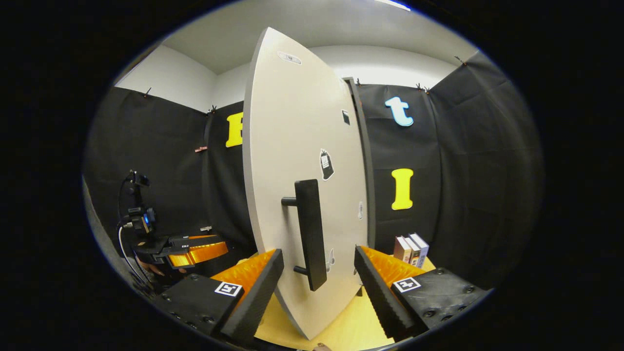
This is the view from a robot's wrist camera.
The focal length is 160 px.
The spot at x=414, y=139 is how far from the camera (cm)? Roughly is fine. 84 centimetres
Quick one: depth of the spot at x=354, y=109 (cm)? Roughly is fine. 40 centimetres
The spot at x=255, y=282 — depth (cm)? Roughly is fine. 8 centimetres
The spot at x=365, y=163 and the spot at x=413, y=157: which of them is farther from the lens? the spot at x=413, y=157
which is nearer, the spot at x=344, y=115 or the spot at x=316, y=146 the spot at x=316, y=146
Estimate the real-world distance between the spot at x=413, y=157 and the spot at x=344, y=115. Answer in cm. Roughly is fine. 76 centimetres
